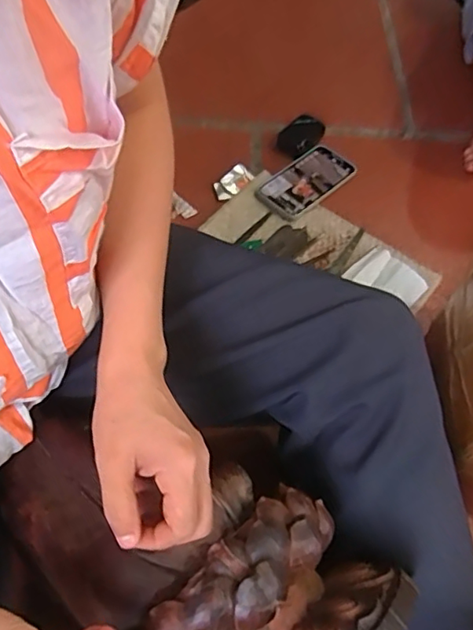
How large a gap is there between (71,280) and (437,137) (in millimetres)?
840

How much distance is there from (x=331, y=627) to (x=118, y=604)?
147 millimetres

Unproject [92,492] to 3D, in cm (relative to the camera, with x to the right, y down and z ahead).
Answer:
(-10.9, 13.4, 40.0)

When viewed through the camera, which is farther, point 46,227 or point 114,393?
point 114,393

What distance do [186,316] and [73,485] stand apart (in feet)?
0.520

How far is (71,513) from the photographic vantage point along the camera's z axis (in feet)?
1.313

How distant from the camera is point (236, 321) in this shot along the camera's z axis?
0.453 meters

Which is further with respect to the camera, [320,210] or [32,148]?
[320,210]

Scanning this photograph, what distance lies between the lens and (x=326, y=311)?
1.491 ft

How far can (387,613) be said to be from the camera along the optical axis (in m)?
0.360

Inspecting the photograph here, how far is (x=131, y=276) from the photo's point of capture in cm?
37.0

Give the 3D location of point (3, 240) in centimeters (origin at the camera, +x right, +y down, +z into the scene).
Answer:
(-11.1, -3.5, 25.6)

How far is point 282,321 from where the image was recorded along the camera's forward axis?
455 mm

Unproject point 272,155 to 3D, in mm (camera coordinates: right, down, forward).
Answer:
(52, -248, 893)

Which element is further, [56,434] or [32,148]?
[56,434]

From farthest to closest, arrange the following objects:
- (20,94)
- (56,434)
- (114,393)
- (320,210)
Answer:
(320,210), (56,434), (114,393), (20,94)

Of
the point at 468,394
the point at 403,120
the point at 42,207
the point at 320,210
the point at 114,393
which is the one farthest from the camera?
the point at 403,120

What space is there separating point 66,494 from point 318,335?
0.758 ft

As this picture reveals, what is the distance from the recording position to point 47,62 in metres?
0.234

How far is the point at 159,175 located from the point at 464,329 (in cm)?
39.3

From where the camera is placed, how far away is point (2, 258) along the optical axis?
0.867 feet

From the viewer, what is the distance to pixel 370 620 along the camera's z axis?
0.355 m

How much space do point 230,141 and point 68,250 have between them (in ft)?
2.186
